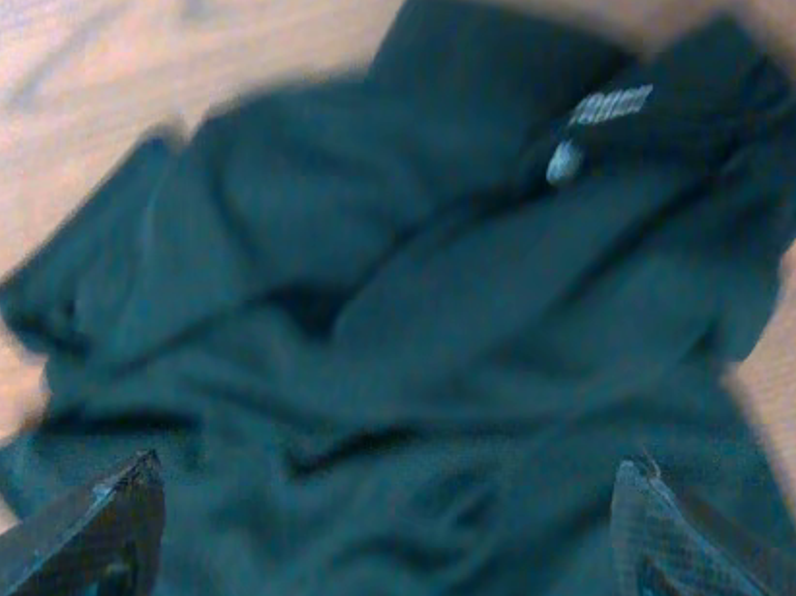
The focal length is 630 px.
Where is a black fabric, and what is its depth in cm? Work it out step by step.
Pixel: (392, 331)
Endpoints: (3, 283), (754, 343)
Size in pixels = sqrt((754 - 3)^2 + (343 - 283)^2) = 753 px
Actual size: about 40.7 cm
Distance from the camera = focal length * actual size / size in pixels = 630 * 40.7 / 753 = 34.1 cm
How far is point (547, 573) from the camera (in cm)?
29.0
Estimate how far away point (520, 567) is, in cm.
29.3
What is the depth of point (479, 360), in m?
0.303
